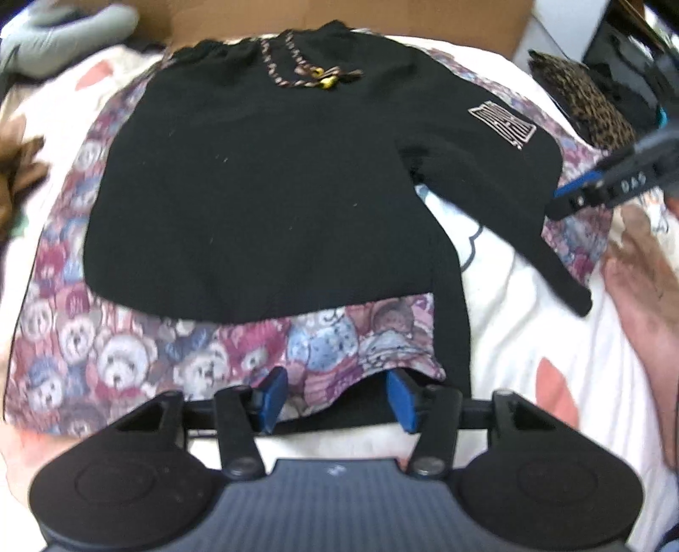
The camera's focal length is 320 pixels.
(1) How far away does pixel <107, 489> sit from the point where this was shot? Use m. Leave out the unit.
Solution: 0.043
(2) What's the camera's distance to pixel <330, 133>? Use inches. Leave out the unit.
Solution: 9.6
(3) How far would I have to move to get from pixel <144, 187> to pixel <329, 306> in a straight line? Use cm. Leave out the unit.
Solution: 19.2
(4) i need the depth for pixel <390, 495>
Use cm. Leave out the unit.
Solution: 5.2
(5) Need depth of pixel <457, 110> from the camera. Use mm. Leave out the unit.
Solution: 289
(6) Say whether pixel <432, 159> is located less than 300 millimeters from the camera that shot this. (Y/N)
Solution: Y
